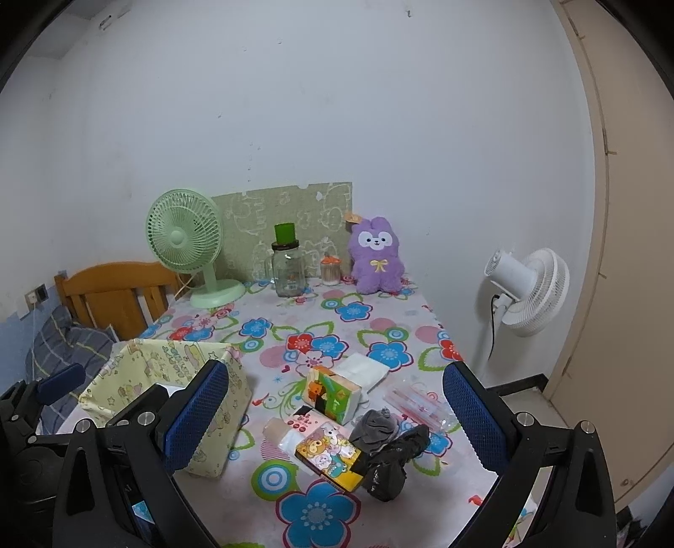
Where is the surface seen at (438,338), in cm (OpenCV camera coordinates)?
(19.9, 9.4, 46.5)

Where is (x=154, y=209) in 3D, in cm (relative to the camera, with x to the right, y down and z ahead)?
(-44.1, -19.5, 50.3)

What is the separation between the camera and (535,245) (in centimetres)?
76.2

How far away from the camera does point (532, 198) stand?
696 mm

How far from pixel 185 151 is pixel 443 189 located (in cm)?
82.3

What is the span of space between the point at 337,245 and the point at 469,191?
1.514ft

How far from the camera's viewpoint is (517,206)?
712mm

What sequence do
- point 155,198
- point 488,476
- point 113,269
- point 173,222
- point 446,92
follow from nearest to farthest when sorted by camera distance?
point 488,476 → point 173,222 → point 446,92 → point 155,198 → point 113,269

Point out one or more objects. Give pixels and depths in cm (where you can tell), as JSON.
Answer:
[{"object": "clear plastic packet", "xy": [417, 402]}, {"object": "yellow cartoon-print box", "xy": [223, 428], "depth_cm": 25.0}, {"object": "small orange-lidded jar", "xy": [331, 269], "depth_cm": 71.7}, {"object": "white floor fan", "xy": [527, 291], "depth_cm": 61.3}, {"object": "purple plush rabbit", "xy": [376, 257], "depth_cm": 65.9}]

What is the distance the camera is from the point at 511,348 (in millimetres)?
950

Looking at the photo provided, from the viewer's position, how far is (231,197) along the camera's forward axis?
71.7 cm

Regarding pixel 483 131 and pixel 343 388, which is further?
pixel 483 131

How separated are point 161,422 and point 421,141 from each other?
0.821 meters

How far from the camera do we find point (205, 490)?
20.3cm

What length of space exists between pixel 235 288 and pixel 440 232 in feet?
2.117

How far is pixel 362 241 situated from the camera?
0.684 m

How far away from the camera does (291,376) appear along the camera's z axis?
1.306 feet

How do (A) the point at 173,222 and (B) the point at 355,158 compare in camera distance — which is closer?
(A) the point at 173,222
